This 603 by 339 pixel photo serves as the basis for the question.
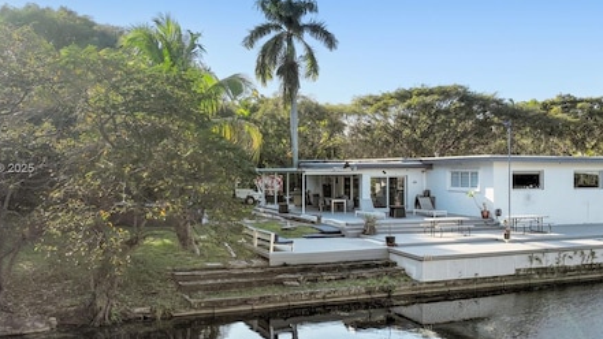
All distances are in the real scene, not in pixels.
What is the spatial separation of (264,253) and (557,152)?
29.7 m

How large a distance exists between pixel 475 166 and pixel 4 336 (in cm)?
1639

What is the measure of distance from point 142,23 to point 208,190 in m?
10.5

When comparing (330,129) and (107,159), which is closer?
(107,159)

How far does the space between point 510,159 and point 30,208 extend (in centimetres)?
1542

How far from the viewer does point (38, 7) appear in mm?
24551

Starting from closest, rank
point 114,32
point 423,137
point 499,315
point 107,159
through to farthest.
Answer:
1. point 107,159
2. point 499,315
3. point 114,32
4. point 423,137

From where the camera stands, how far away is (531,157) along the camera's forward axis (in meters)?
18.5

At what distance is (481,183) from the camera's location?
19239mm

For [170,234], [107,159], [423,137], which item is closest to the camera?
[107,159]

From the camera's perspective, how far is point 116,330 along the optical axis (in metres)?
9.68

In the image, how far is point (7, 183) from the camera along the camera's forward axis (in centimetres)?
910

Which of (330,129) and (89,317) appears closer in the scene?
(89,317)

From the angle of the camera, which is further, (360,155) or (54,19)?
(360,155)

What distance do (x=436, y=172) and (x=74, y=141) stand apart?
52.6 ft

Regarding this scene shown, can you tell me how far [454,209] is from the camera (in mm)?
20420

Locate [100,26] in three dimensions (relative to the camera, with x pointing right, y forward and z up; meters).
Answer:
(-11.37, 28.07, 8.08)

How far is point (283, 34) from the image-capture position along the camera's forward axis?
24634 millimetres

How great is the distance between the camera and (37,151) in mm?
9196

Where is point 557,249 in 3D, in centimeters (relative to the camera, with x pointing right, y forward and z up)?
(715, 1398, -224)

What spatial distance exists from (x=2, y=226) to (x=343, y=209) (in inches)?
582

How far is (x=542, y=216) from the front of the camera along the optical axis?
17942 mm

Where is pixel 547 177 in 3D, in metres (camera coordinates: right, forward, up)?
(9.45, 19.20, -0.29)
